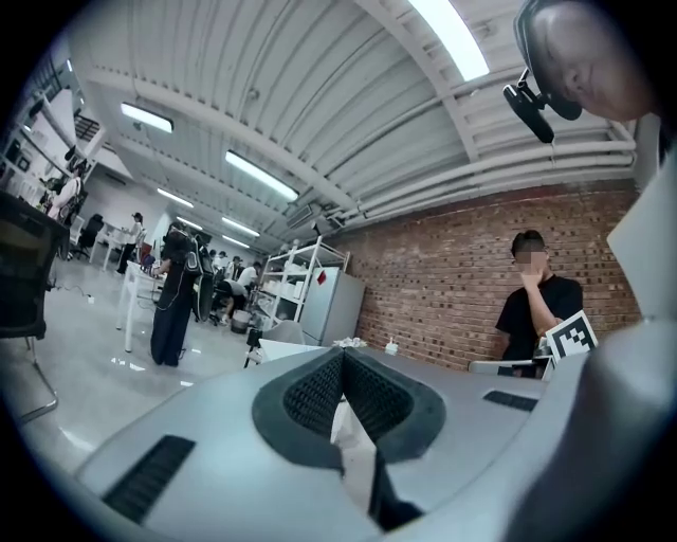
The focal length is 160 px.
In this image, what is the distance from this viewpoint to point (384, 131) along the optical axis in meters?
1.427

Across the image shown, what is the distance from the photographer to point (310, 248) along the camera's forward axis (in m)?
2.466

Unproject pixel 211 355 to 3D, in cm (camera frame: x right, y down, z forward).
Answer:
(-165.5, 109.4, 155.5)

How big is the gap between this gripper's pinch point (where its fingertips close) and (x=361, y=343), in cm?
124.9

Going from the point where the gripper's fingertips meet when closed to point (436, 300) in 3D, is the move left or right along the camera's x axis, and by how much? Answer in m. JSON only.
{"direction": "right", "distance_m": 0.961}

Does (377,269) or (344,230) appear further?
(344,230)

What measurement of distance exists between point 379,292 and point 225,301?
10.530 feet

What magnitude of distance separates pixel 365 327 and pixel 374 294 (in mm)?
449

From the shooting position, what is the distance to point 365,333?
1952mm

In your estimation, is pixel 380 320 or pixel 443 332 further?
pixel 380 320

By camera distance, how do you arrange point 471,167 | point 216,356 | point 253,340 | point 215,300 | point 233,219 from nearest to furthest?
point 471,167 → point 216,356 → point 253,340 → point 215,300 → point 233,219

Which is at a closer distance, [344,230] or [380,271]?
[380,271]

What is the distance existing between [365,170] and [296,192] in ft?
3.531

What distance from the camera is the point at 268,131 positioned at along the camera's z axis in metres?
1.642

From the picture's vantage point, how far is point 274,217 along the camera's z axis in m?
3.849

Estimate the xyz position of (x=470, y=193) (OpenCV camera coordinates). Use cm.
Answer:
(145.6, -86.2, 141.7)

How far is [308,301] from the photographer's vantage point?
6.696 feet

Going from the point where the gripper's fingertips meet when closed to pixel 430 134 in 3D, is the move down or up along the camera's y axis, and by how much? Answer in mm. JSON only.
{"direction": "up", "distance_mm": 1502}

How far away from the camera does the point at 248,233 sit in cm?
444.3

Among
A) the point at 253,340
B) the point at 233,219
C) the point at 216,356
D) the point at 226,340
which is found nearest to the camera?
the point at 216,356

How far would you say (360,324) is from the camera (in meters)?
2.075

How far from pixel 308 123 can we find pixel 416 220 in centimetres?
184.4

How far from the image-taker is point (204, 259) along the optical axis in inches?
51.25

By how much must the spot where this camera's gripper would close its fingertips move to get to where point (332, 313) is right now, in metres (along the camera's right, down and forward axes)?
(-0.105, 0.456, 1.670)

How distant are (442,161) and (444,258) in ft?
3.949

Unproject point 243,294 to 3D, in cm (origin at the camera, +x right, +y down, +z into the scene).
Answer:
(-217.8, 57.2, 323.1)

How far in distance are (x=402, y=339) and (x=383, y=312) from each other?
0.403 meters
